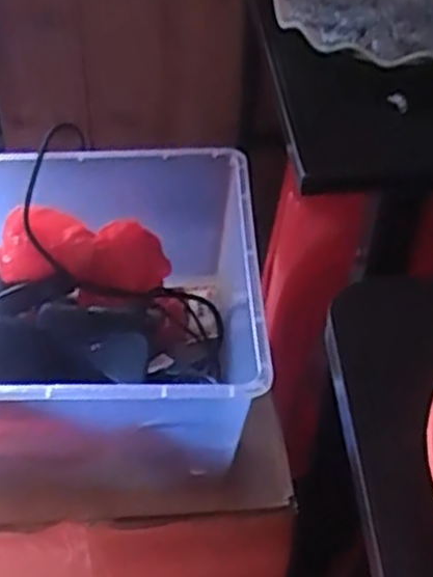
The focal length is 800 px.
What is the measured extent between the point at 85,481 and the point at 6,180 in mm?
305

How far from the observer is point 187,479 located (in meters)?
0.635

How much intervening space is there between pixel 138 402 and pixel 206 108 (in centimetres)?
108.7

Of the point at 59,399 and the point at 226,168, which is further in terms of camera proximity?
the point at 226,168

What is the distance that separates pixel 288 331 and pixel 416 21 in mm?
437

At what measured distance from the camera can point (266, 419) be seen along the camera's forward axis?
675 millimetres

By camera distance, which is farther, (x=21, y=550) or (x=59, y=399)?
(x=21, y=550)

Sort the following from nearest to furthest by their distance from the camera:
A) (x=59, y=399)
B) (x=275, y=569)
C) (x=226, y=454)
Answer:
(x=59, y=399)
(x=226, y=454)
(x=275, y=569)

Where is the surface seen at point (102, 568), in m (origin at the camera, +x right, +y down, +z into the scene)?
(-0.097, 0.237, 0.656)

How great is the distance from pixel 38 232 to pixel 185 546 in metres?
0.311

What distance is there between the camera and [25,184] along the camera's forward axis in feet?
2.453

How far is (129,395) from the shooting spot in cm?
52.7

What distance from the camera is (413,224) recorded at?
56.7cm

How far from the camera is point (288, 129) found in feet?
1.814

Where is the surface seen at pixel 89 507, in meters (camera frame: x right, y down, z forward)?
(-0.100, 0.174, 0.617)

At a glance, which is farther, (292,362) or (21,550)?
(292,362)

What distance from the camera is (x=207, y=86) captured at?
4.969 feet

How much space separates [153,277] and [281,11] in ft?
0.847

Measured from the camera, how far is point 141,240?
74.8 centimetres

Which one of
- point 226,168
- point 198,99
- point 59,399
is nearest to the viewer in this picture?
point 59,399

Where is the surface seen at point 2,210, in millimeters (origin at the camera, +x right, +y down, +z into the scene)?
(-211, -76, 793)

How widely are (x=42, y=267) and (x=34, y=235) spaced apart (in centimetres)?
3.0

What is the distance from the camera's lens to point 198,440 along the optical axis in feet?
1.930
